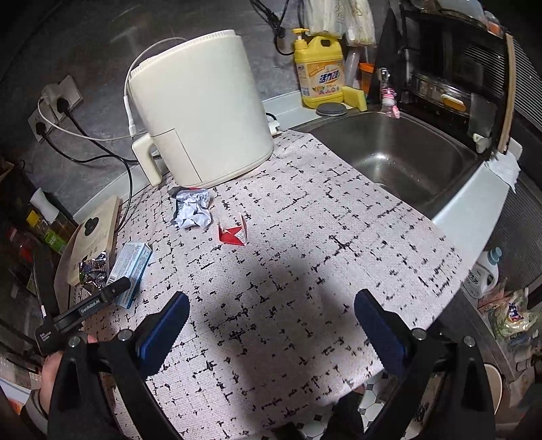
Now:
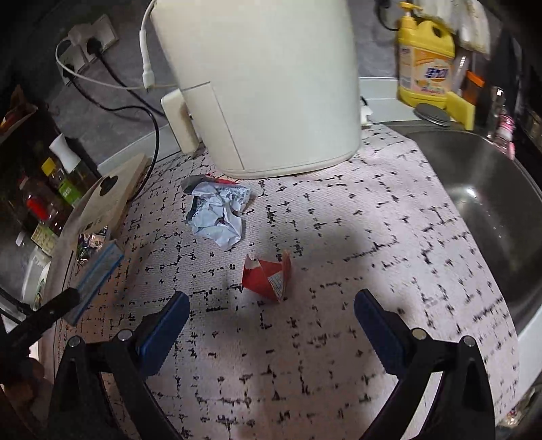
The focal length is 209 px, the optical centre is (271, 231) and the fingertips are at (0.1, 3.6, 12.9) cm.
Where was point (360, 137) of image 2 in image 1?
[274, 142]
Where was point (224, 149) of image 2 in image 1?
[186, 171]
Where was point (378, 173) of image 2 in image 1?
[289, 161]
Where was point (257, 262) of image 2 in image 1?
[225, 230]
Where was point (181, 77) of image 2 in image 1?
[153, 127]
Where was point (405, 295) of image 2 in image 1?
[321, 217]
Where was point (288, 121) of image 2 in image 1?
[224, 143]
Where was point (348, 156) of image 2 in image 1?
[267, 157]
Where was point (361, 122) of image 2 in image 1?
[271, 132]
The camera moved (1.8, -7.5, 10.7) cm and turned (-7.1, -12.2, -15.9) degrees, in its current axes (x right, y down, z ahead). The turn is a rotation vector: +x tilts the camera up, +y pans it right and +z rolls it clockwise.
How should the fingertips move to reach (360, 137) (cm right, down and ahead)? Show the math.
Same point in image 1: (274, 142)
Lens distortion: too large to triangulate
Depth by eye: about 22.9 cm
Right of the camera: about 11.5 cm
Down from the camera: about -12.1 cm
Offset = (right, down, depth) - fingertips = (11.5, -12.1, 22.9) - (0.1, 3.6, 12.9) = (11.4, -15.7, 10.0) cm
Between the fingers? no
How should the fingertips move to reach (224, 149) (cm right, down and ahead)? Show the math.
Same point in image 1: (186, 171)
Lens distortion: too large to triangulate
Depth by eye: about 21.7 cm
Right of the camera: about -5.2 cm
Down from the camera: about -9.2 cm
Offset = (right, down, depth) - fingertips = (-5.2, -9.2, 21.7) - (0.1, 3.6, 12.9) = (-5.3, -12.8, 8.8) cm
Between the fingers? no
